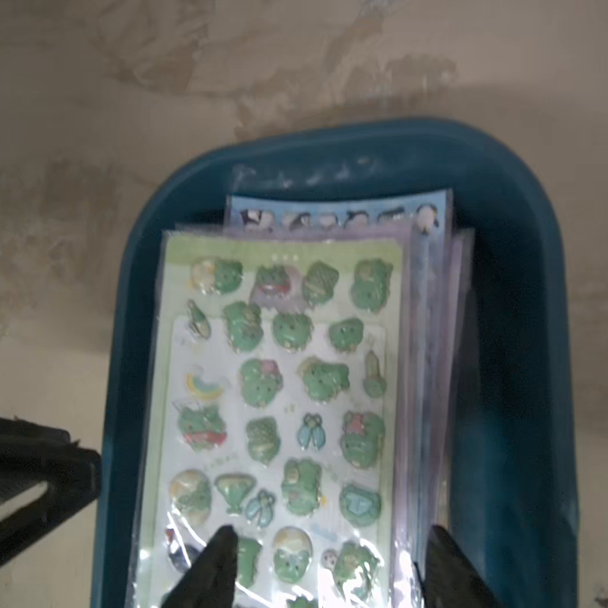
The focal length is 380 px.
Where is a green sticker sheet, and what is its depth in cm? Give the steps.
Position in the image: (271, 409)
Edge pixels: (146, 451), (394, 464)
Span in pixels = √((394 - 146)² + (464 - 451)²) = 248 px
True span ≈ 10.3 cm
Distance = focal length × true span / span in pixels = 380 × 10.3 / 248 = 15.8 cm
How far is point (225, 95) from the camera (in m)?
0.238
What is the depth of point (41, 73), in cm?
29.0
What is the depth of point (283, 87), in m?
0.227
